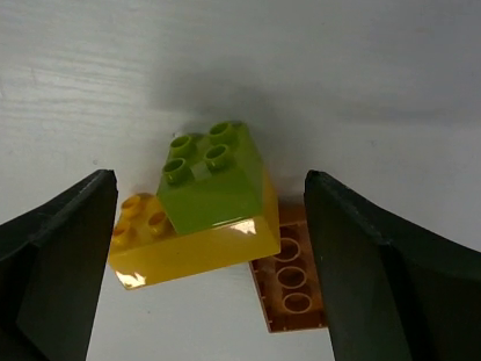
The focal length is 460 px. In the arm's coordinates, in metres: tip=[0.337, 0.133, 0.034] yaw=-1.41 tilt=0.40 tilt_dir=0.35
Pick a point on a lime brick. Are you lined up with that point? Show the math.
Lime brick: pixel (215, 174)
Where the gripper would land: (208, 177)
Offset right in the picture ≈ 0.001 m
Offset up in the picture ≈ 0.002 m
Picture right, in the arm's axes = (cos(yaw), sin(yaw)) = (cos(-1.41), sin(-1.41)) = (0.160, -0.987)
Picture up, in the arm's axes = (-sin(yaw), cos(yaw)) = (0.987, 0.160)
Move = offset right × picture right + offset up × picture up = 0.001 × (0.160, -0.987) + 0.002 × (0.987, 0.160) = (0.002, -0.001) m
New position = tip + move = (0.337, 0.133) + (0.002, -0.001) = (0.339, 0.132) m
Distance to move = √(0.002² + (-0.001)²) = 0.002 m
Lined up (within 0.02 m)? 0.002 < 0.02, so yes
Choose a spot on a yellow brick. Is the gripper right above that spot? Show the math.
Yellow brick: pixel (172, 248)
Where the gripper would land: (208, 177)
Offset right in the picture ≈ -0.014 m
Offset up in the picture ≈ -0.029 m
Picture right, in the arm's axes = (cos(yaw), sin(yaw)) = (cos(-1.41), sin(-1.41)) = (0.160, -0.987)
Picture up, in the arm's axes = (-sin(yaw), cos(yaw)) = (0.987, 0.160)
Move = offset right × picture right + offset up × picture up = -0.014 × (0.160, -0.987) + (-0.029) × (0.987, 0.160) = (-0.031, 0.009) m
New position = tip + move = (0.337, 0.133) + (-0.031, 0.009) = (0.306, 0.142) m
Distance to move = √((-0.031)² + 0.009²) = 0.032 m
Lined up (within 0.02 m)? 0.032 ≥ 0.02, so no
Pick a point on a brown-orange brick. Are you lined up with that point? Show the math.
Brown-orange brick: pixel (290, 276)
Where the gripper would land: (208, 177)
Offset right in the picture ≈ 0.032 m
Offset up in the picture ≈ -0.064 m
Picture right, in the arm's axes = (cos(yaw), sin(yaw)) = (cos(-1.41), sin(-1.41)) = (0.160, -0.987)
Picture up, in the arm's axes = (-sin(yaw), cos(yaw)) = (0.987, 0.160)
Move = offset right × picture right + offset up × picture up = 0.032 × (0.160, -0.987) + (-0.064) × (0.987, 0.160) = (-0.058, -0.042) m
New position = tip + move = (0.337, 0.133) + (-0.058, -0.042) = (0.279, 0.091) m
Distance to move = √((-0.058)² + (-0.042)²) = 0.072 m
Lined up (within 0.02 m)? 0.072 ≥ 0.02, so no
